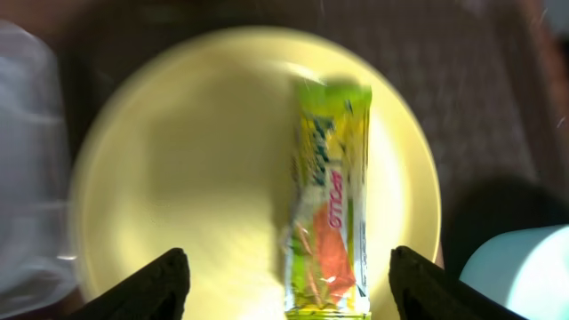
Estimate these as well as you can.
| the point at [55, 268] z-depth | 5 inches |
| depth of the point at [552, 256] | 6 inches |
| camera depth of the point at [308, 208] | 6 inches |
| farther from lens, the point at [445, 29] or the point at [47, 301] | The point at [445, 29] |
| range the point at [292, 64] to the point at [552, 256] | 7 inches |
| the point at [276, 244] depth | 7 inches |
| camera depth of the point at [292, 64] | 7 inches |
